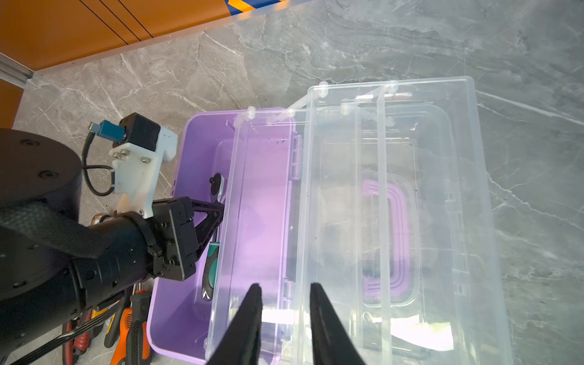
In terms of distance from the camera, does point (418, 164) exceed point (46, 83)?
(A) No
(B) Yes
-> (A) No
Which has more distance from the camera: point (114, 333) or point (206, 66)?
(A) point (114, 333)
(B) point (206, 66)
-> (B) point (206, 66)
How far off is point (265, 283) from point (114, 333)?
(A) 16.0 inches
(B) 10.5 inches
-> (B) 10.5 inches
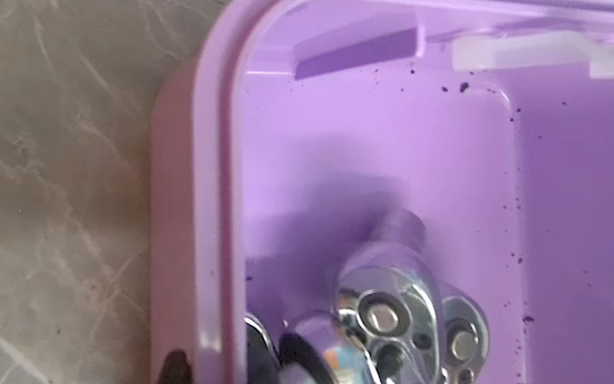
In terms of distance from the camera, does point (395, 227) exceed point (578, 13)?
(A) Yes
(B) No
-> (A) Yes
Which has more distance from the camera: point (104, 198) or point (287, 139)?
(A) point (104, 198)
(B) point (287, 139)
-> (B) point (287, 139)
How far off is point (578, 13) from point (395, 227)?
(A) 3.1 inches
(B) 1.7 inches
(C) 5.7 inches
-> (A) 3.1 inches
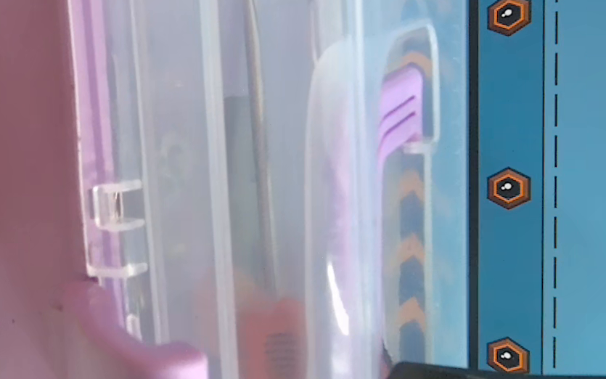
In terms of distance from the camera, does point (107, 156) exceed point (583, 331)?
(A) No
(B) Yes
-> (A) No
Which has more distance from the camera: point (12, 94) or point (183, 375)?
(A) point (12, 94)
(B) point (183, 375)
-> (A) point (12, 94)
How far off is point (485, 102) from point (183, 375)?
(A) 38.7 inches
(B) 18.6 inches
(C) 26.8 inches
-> (C) 26.8 inches
